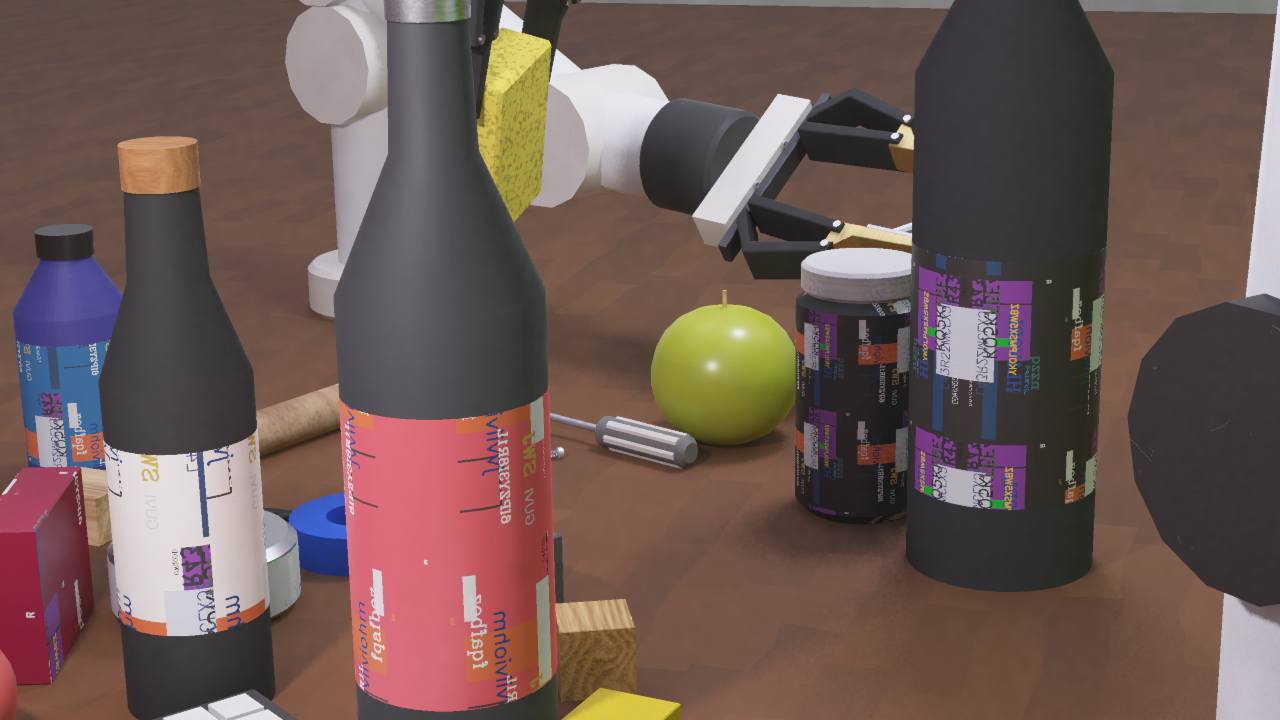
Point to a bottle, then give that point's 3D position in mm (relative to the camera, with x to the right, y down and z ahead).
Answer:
(181,455), at (-176, 37, 801)

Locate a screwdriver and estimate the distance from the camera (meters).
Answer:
(639, 439), 1.140 meters

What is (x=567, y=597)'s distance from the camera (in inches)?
37.69

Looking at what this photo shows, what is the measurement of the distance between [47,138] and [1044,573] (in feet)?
5.042

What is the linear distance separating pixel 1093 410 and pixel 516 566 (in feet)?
1.080

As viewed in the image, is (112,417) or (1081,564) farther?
(1081,564)

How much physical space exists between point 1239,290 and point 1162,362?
0.911 m

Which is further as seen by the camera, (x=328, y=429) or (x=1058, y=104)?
(x=328, y=429)

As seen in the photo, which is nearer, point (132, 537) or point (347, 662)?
point (132, 537)

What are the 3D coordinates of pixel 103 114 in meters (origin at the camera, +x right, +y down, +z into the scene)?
(-0.610, -0.279, 2.367)

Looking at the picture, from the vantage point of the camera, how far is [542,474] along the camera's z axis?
752 millimetres

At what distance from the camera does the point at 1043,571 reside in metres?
0.954

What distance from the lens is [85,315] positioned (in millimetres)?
1083

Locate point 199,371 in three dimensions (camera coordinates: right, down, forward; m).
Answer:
(-0.169, 0.004, 0.799)

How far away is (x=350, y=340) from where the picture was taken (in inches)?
28.65

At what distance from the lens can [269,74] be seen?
2.663 metres

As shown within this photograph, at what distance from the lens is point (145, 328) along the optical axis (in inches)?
31.36

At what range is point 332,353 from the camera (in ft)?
4.493

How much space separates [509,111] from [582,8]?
2.388 m
